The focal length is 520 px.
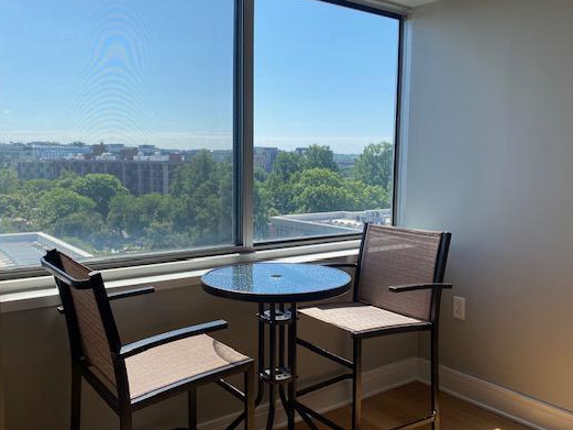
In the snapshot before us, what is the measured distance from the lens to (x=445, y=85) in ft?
9.18

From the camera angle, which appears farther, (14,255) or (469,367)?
(469,367)

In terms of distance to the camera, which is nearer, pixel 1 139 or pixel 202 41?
pixel 1 139

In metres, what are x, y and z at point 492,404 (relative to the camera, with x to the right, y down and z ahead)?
(1.04, 0.96, 2.63)

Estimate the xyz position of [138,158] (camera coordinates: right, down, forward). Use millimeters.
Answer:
(-609, -230, 2124)

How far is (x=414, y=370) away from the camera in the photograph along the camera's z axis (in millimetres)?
2993

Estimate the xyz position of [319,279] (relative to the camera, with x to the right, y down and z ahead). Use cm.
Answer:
(13, 25, 198)

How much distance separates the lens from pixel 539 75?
2380 millimetres

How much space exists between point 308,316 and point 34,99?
1393mm

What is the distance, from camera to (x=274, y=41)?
252cm

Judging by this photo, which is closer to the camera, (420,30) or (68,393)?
(68,393)

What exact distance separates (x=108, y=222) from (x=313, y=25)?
1439 millimetres

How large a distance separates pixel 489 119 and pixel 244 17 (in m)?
1.30

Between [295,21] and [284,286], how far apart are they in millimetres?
1420

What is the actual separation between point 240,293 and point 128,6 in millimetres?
1221

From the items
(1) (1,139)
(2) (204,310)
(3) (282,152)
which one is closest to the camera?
(1) (1,139)

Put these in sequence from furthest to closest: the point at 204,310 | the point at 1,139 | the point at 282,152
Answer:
1. the point at 282,152
2. the point at 204,310
3. the point at 1,139

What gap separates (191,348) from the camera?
1.85 m

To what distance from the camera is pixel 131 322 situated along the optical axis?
1982 mm

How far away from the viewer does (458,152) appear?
9.01ft

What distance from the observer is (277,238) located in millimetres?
2638

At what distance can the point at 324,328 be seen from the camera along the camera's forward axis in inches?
103

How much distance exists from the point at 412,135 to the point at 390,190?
35 cm
